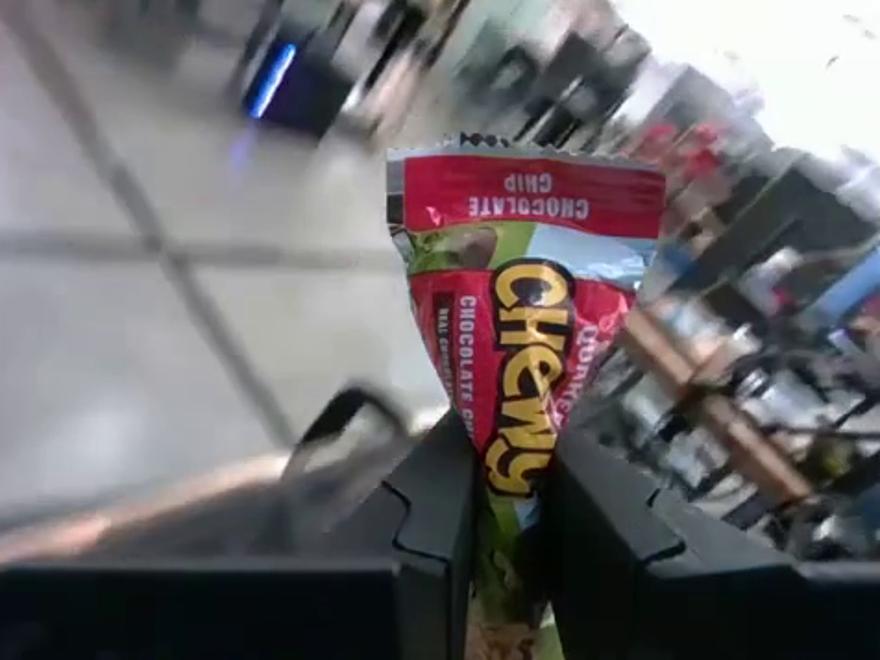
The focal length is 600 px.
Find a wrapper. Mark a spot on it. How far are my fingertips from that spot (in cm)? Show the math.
Where the fingertips would meet: pixel (511, 442), depth: about 11.0 cm
Wrapper: pixel (531, 222), depth: about 8.9 cm
Forward = object depth - fingertip depth = 8.9 - 11.0 = -2.1 cm
Right of the fingertips: about 0.1 cm
Down from the fingertips: about -3.6 cm
Straight-line distance = sqrt(forward^2 + right^2 + down^2) = sqrt((-2.1)^2 + 0.1^2 + (-3.6)^2) = 4.2 cm
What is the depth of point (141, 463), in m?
1.33
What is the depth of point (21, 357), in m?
1.33
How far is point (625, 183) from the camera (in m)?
0.09
